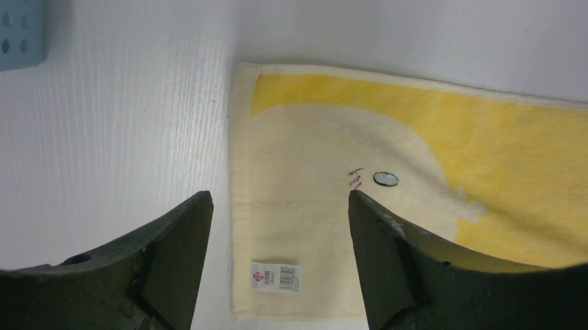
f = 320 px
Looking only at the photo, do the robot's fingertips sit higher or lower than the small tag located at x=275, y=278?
higher
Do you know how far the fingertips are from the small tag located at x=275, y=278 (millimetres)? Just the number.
176
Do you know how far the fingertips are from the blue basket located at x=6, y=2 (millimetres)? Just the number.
186
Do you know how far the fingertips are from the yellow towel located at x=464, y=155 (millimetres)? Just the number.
199
